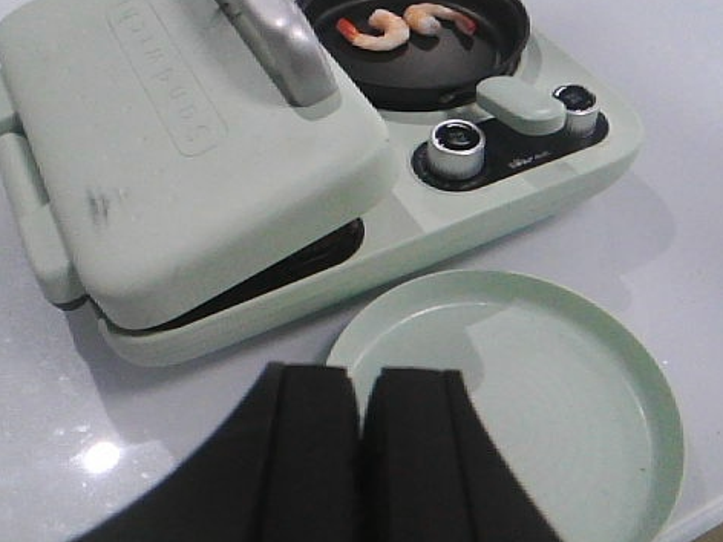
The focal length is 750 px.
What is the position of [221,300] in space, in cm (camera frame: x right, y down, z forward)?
(-7.1, 1.5, 38.0)

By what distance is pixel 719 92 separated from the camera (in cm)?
58.6

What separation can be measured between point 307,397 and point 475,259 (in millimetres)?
377

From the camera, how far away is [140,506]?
0.254 ft

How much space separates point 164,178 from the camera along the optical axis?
36.6 centimetres

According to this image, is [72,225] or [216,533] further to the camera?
[72,225]

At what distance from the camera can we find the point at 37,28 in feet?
1.490

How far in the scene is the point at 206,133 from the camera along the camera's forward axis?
14.82 inches

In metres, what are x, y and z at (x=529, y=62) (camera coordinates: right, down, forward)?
(0.115, -0.143, 0.511)

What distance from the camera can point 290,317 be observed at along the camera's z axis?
16.08 inches

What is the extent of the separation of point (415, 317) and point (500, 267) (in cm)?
7.1

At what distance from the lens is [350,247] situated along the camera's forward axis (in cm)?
40.4

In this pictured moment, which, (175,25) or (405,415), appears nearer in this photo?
(405,415)

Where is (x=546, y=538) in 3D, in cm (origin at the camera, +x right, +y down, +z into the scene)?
(1.9, 2.8, 7.9)

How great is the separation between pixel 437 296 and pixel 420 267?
21mm

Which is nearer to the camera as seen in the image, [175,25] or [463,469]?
[463,469]

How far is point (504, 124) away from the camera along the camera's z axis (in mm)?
459

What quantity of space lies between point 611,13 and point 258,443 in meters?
0.664

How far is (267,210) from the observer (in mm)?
350

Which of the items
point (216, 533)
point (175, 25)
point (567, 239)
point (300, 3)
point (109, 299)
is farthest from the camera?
point (300, 3)

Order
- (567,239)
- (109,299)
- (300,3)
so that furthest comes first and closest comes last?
(300,3) → (567,239) → (109,299)

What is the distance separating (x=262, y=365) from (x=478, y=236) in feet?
0.477

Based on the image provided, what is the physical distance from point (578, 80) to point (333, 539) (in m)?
0.471
